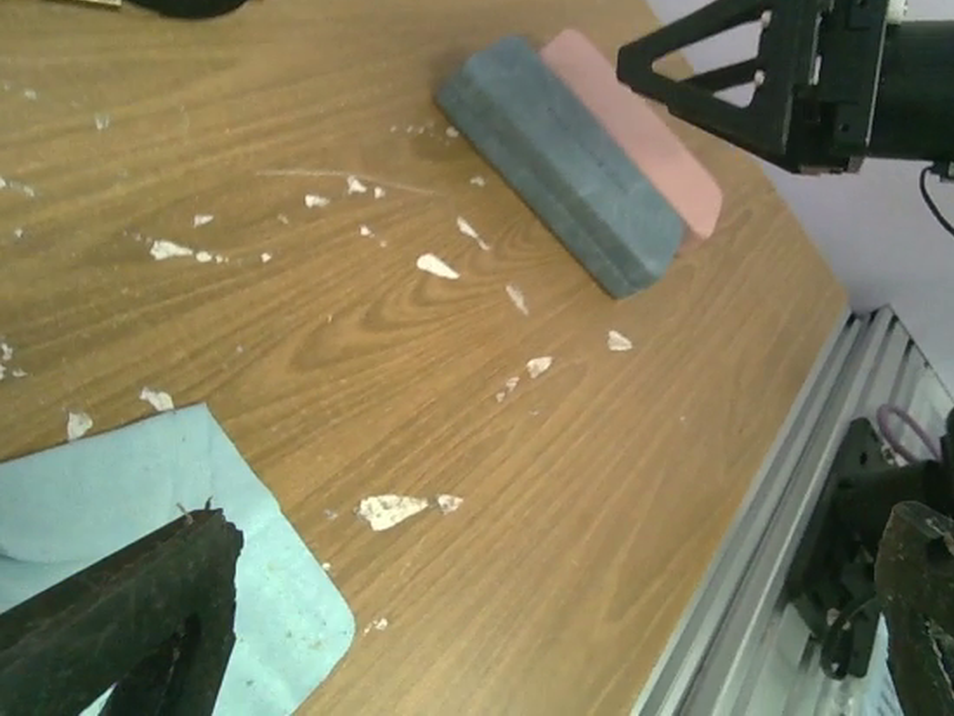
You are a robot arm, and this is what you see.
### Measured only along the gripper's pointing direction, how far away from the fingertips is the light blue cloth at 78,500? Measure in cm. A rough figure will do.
around 8 cm

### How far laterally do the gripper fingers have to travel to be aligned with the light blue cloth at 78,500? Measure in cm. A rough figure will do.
left by 14 cm

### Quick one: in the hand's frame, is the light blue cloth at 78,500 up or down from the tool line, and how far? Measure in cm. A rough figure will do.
down by 6 cm

